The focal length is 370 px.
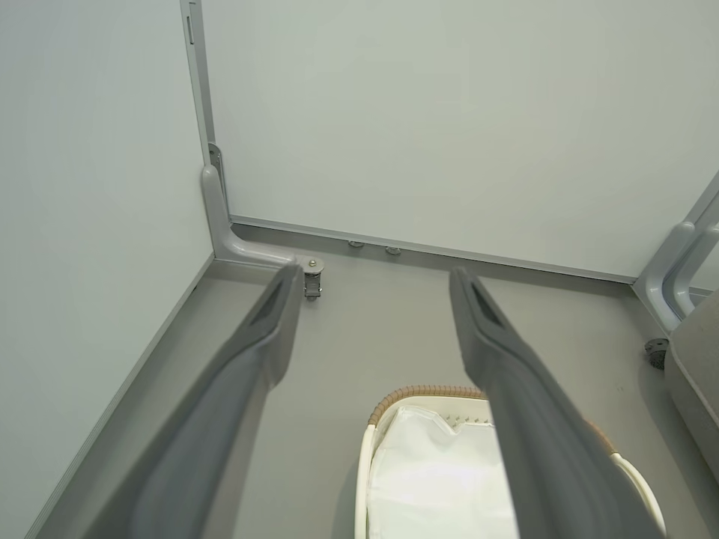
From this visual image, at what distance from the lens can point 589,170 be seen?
714 mm

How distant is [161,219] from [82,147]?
0.594 ft

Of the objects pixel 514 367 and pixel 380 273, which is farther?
pixel 380 273

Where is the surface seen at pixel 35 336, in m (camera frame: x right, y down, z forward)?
(-0.314, 0.065, 0.342)

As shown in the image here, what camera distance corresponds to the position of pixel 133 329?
0.508 metres

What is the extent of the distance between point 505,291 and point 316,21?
0.697 metres

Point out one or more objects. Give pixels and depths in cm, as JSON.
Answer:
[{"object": "basket", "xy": [425, 394], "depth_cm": 47.1}]

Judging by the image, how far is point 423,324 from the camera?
2.539 ft

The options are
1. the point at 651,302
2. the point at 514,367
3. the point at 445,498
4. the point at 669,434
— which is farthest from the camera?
the point at 651,302

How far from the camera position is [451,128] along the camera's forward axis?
0.700 m

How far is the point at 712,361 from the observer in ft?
1.752

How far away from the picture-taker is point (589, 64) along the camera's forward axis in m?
0.608

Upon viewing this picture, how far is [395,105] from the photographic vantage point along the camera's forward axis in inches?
27.08

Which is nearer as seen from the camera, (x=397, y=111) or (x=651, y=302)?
(x=397, y=111)

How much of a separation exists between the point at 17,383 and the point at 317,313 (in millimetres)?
506

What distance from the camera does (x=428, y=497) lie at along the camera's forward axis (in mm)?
446

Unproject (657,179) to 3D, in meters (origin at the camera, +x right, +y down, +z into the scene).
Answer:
(0.602, -0.184, 0.706)

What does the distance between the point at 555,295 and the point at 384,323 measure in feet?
1.506
